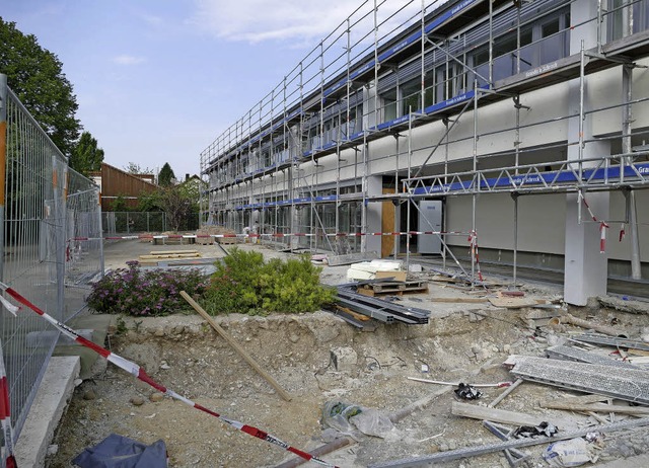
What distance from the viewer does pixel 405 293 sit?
927cm

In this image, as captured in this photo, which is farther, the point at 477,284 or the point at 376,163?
the point at 376,163

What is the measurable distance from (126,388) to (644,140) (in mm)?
9540

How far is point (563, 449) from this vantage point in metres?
4.12

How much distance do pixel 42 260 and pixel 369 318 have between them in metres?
4.61

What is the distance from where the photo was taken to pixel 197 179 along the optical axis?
50438 mm

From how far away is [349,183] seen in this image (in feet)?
56.6

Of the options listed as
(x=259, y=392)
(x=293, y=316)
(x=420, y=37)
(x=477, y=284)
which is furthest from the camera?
(x=420, y=37)

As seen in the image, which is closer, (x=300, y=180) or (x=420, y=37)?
(x=420, y=37)

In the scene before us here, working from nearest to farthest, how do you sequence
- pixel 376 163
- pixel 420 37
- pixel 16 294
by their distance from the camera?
pixel 16 294
pixel 420 37
pixel 376 163

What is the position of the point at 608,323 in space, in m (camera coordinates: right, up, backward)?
(4.98, -1.57, -8.08)

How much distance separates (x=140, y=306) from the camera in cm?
684

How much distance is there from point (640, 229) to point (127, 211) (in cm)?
3777

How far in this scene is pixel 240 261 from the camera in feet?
26.0

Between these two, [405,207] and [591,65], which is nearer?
[591,65]

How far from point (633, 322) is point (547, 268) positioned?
4.58 m

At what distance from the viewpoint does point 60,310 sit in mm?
5273

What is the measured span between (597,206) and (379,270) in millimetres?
4216

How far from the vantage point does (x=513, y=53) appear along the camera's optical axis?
9992mm

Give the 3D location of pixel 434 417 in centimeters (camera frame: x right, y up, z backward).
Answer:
(122, -204, -511)

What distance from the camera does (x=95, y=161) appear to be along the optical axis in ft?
178

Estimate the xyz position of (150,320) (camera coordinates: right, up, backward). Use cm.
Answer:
(-252, -126, -668)

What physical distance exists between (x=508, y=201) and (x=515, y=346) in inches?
279
